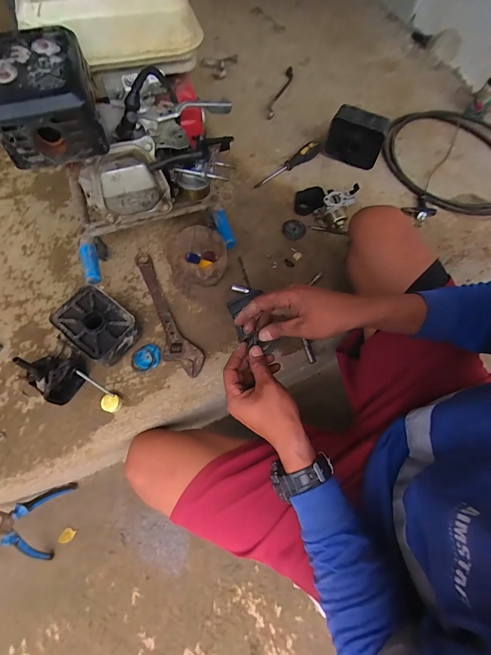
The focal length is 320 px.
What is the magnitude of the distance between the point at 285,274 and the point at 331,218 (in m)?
0.179

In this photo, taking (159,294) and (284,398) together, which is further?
(159,294)

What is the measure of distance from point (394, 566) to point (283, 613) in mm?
438

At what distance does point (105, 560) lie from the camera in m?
0.674

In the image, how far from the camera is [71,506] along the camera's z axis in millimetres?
711

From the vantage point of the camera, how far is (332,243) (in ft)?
2.451

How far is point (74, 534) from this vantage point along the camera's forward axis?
686 millimetres

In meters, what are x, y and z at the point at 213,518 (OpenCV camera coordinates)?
(-0.047, 0.280, 0.462)

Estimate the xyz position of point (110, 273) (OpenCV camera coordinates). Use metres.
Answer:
(-0.291, -0.117, 0.680)

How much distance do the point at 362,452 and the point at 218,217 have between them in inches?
19.85

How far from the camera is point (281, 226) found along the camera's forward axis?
0.746 metres

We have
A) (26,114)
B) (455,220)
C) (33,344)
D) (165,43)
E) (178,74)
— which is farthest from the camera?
(455,220)

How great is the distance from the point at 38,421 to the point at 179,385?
250mm

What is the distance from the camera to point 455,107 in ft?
3.301

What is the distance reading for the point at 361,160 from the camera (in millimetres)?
844

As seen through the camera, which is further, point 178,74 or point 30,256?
point 30,256

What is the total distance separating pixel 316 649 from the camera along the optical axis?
621 mm

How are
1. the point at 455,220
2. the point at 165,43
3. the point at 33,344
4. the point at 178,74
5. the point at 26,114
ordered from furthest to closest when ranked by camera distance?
the point at 455,220 → the point at 33,344 → the point at 178,74 → the point at 165,43 → the point at 26,114

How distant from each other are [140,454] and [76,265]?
16.80 inches

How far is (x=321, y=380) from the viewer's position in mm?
861

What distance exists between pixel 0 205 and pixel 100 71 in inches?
19.50

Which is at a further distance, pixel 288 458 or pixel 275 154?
pixel 275 154

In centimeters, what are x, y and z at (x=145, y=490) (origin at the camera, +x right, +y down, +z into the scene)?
(-16.3, 26.6, 51.6)
